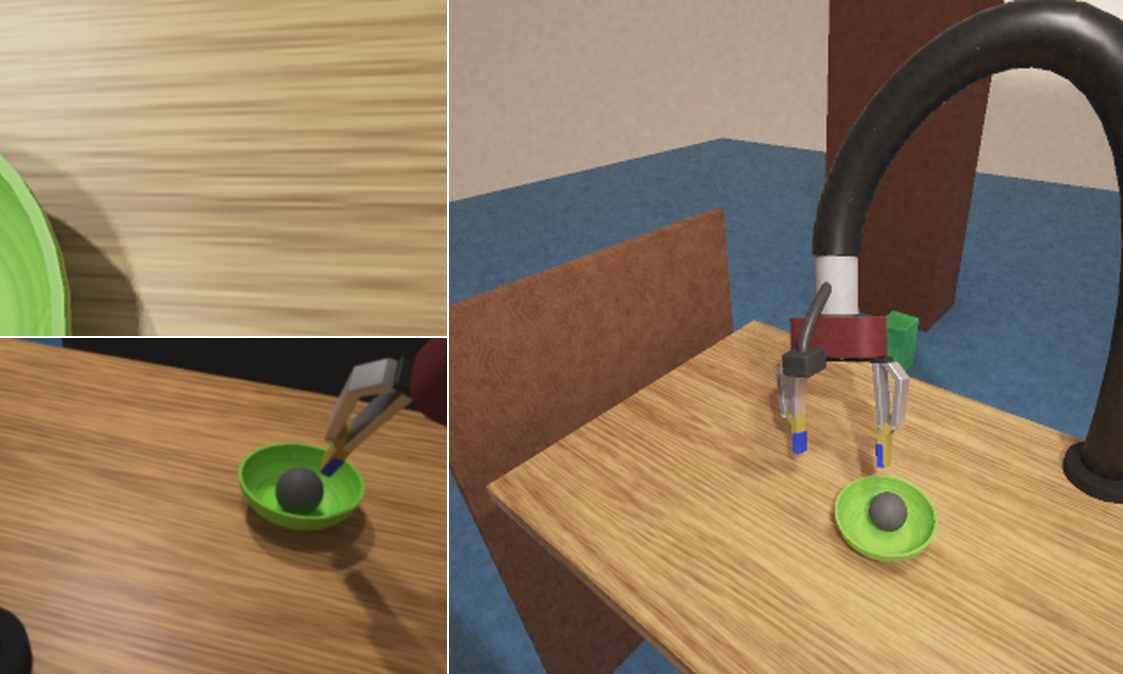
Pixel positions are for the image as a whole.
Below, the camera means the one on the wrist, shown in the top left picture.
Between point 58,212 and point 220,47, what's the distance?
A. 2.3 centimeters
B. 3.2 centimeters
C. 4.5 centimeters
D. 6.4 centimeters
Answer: D. 6.4 centimeters
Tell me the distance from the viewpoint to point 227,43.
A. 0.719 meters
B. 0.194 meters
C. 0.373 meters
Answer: B. 0.194 meters
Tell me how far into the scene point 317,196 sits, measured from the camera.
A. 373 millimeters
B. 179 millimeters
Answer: B. 179 millimeters
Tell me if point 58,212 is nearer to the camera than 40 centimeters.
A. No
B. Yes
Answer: B. Yes
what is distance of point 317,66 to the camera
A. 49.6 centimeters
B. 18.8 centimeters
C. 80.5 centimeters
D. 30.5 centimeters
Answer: B. 18.8 centimeters
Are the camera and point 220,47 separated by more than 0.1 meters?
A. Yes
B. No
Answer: A. Yes
